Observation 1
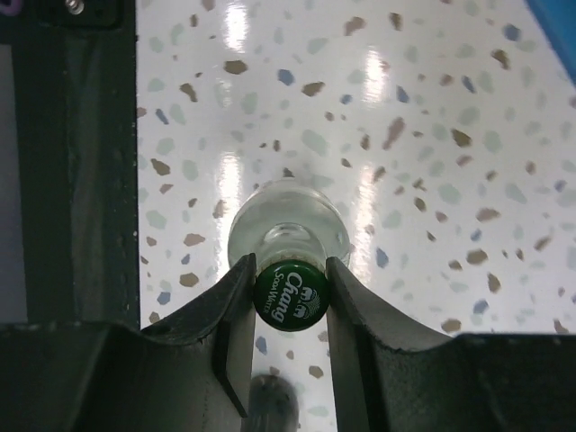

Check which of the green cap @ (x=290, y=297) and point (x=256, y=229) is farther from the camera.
It would be point (x=256, y=229).
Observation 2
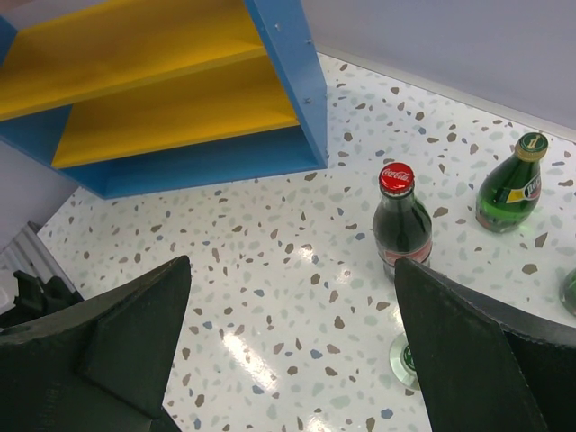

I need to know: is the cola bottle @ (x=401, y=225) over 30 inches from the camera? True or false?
False
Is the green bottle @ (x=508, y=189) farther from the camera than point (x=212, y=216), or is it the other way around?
point (x=212, y=216)
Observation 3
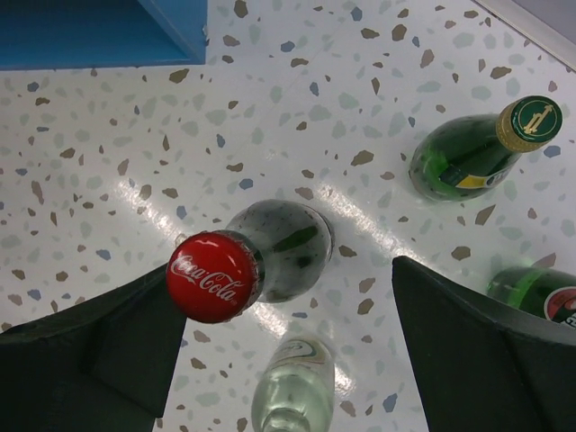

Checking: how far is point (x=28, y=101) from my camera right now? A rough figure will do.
Maybe 17 inches.
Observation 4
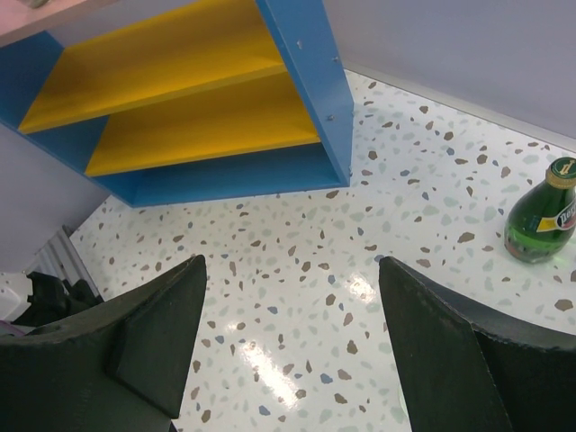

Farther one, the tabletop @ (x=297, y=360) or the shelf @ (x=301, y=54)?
The tabletop is the more distant one.
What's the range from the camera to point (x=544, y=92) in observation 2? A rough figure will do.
21 inches or so.
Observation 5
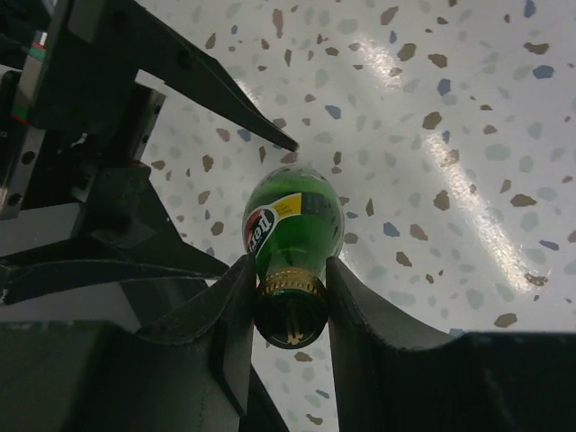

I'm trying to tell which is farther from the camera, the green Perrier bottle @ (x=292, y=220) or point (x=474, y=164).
Point (x=474, y=164), by depth.
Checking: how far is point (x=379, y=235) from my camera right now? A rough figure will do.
The depth is 14 inches.
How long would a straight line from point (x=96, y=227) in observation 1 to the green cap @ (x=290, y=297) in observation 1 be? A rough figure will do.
I'd say 11 inches.
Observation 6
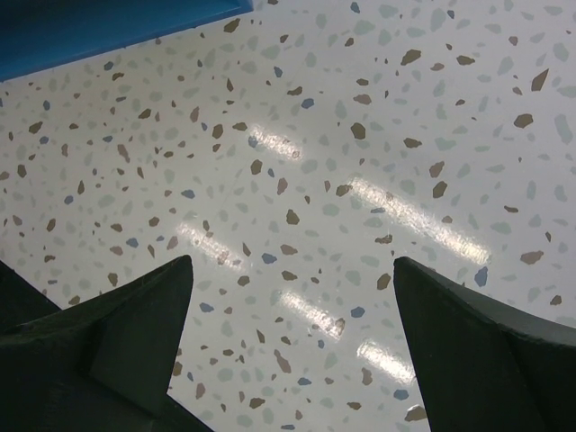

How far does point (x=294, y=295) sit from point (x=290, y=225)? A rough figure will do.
Approximately 3 inches.
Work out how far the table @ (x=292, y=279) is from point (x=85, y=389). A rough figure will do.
It comes to 14 inches.
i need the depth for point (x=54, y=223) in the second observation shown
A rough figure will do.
Its depth is about 32 inches.
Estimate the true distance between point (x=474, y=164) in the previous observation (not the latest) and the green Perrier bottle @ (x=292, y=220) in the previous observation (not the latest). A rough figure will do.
Best guess: 9 inches.
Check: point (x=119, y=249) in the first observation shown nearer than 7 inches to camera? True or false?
False
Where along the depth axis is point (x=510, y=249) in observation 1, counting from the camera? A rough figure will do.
Roughly 13 inches from the viewpoint.
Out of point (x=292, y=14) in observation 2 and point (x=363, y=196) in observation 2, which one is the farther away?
Probably point (x=363, y=196) in observation 2.
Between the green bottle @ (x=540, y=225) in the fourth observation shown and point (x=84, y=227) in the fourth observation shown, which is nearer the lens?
It looks like the green bottle @ (x=540, y=225) in the fourth observation shown is nearer.
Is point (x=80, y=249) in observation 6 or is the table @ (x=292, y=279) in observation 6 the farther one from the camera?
Looks like point (x=80, y=249) in observation 6.
